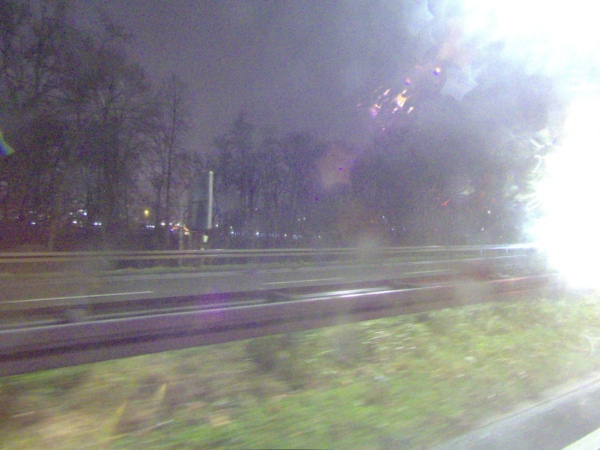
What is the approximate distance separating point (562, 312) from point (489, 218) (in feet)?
161

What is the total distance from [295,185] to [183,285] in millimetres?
32276

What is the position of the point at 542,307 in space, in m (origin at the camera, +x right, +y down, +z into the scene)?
(3.76, 1.23, 5.83)

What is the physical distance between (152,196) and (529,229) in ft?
114

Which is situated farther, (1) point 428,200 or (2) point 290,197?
(2) point 290,197

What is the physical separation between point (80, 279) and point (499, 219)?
4127 cm

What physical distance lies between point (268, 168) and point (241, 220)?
2041 centimetres

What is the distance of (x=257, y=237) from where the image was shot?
1878cm

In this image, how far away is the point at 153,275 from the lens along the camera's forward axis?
12242 mm

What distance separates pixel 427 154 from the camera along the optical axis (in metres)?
28.2

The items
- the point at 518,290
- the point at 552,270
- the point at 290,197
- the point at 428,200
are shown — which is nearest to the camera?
the point at 518,290

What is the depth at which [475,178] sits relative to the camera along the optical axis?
28414 mm

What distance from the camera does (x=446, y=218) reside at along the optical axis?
29.6 metres

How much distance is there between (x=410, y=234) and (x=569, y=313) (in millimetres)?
22046

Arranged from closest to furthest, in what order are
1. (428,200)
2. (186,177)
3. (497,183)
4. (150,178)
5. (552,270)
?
(552,270) < (186,177) < (150,178) < (428,200) < (497,183)

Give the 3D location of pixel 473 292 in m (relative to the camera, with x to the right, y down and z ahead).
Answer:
(2.41, 0.90, 5.19)

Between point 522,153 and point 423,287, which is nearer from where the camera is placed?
point 423,287

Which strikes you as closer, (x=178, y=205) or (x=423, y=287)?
(x=423, y=287)

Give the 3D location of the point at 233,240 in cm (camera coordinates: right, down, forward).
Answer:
(-331, 75, 1832)

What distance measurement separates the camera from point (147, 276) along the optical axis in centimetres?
1217

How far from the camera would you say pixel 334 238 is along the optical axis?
23.6m

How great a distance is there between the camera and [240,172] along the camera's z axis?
40119mm

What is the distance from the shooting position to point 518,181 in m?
41.6
